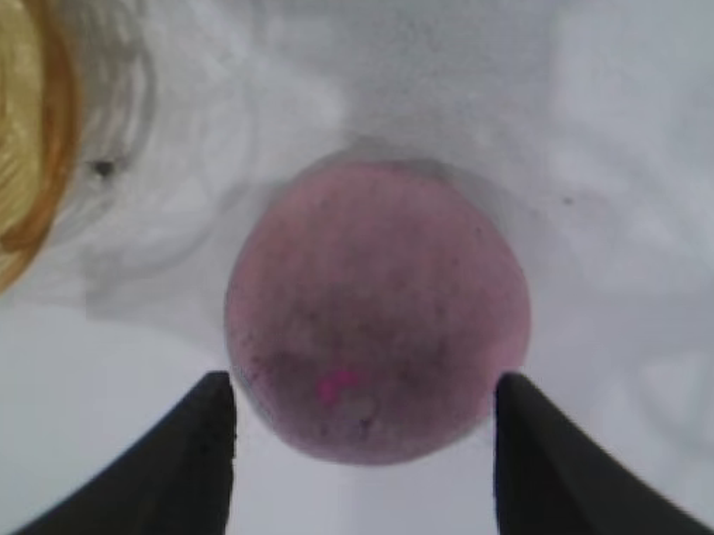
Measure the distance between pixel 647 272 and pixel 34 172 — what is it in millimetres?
136

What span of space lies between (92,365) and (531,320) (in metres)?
0.109

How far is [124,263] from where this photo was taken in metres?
0.175

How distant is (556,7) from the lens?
148 mm

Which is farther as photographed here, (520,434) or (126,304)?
(126,304)

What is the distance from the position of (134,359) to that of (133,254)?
0.092 feet

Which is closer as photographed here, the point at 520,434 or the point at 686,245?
the point at 520,434

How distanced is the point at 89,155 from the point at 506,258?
0.098 m

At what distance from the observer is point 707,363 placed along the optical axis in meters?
0.170

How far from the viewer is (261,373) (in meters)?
0.136

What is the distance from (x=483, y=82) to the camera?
6.05 inches

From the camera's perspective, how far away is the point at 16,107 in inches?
5.93

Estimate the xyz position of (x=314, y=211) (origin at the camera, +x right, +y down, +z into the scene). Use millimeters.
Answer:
(-8, -11, 138)

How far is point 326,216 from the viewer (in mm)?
136

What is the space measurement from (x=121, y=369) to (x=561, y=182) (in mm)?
116

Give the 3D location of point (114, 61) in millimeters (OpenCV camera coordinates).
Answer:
(-53, -45, 159)

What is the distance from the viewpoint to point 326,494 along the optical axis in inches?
7.59

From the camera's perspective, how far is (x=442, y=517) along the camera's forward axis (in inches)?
7.54

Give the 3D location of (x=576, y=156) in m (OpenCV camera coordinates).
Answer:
(0.048, -0.024, 0.157)

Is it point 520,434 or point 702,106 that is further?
point 702,106

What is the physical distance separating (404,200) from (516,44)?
44mm
